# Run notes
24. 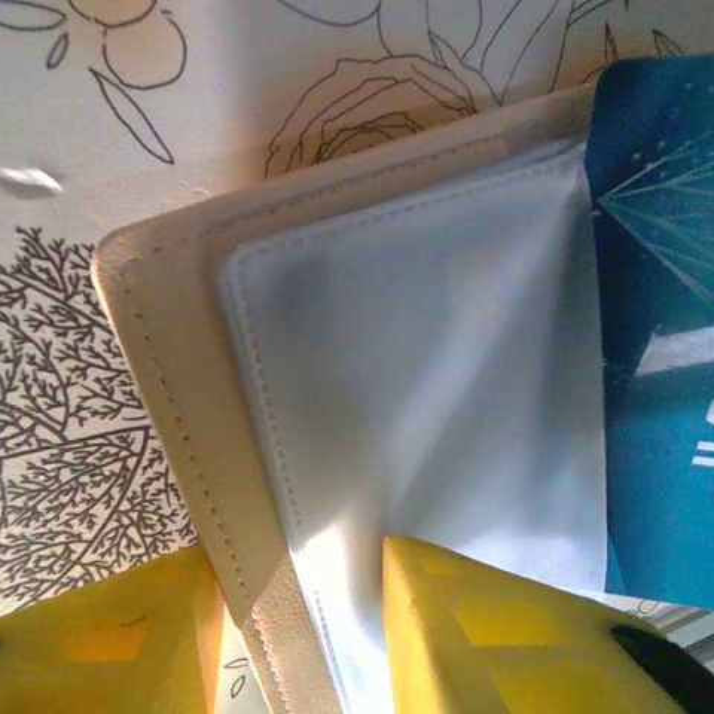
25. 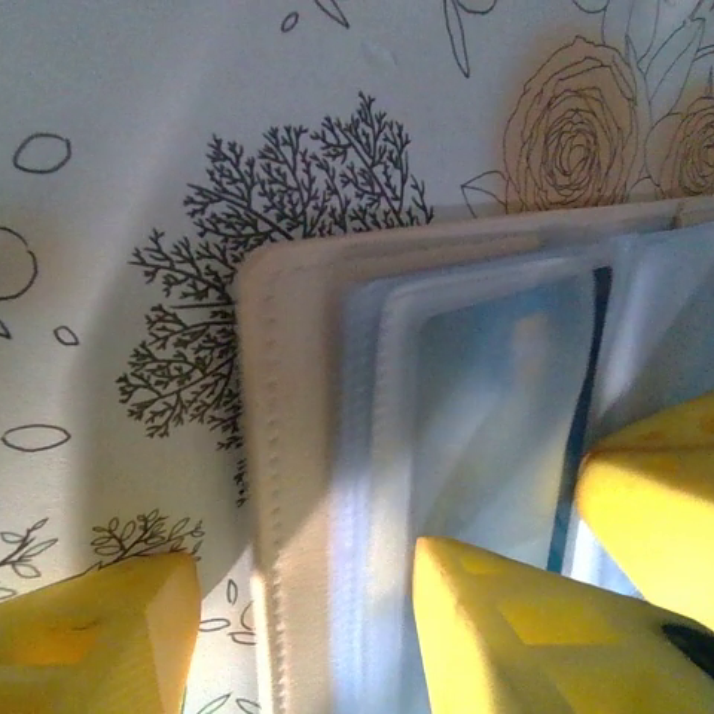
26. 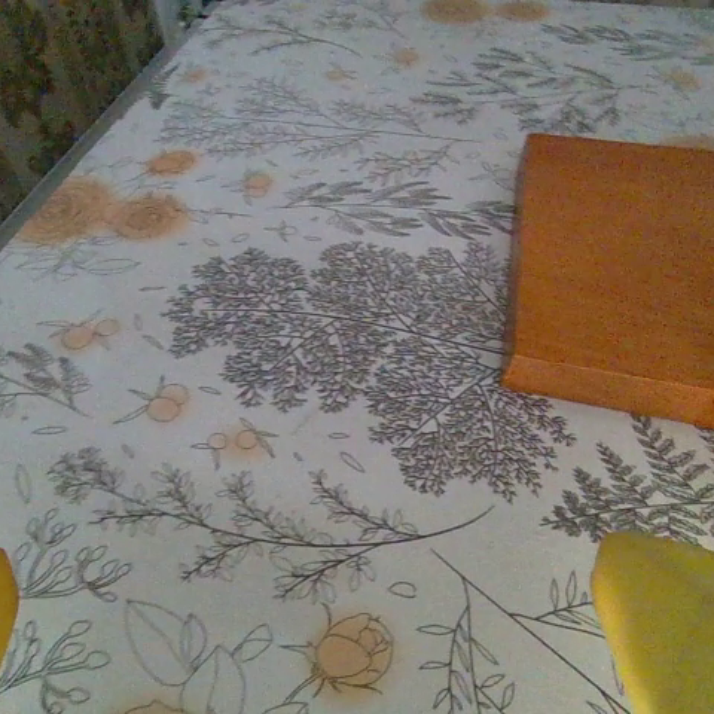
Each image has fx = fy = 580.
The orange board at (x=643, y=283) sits 156 mm from the gripper's fingertips.
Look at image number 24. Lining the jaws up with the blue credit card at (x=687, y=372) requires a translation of 56 mm to the right and 33 mm up.
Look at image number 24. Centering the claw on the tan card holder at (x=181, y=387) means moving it 15 mm to the left and 37 mm up.
